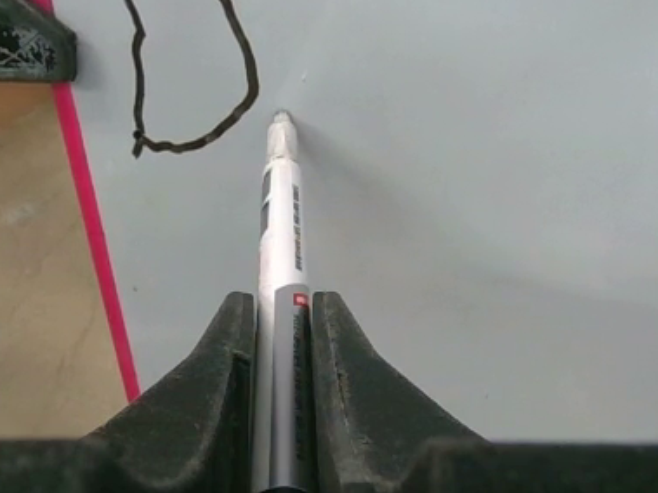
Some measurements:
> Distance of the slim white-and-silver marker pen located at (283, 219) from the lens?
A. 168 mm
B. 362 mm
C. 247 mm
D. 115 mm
A. 168 mm
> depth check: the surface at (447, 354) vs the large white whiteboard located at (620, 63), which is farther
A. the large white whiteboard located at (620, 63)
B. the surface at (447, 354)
B. the surface at (447, 354)
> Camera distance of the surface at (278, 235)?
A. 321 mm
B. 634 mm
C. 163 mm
C. 163 mm
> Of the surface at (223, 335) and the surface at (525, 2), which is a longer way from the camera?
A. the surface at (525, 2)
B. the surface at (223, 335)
A. the surface at (525, 2)
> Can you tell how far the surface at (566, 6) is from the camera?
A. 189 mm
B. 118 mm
A. 189 mm
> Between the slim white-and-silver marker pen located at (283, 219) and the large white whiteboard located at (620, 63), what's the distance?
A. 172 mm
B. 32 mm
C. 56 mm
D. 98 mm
D. 98 mm
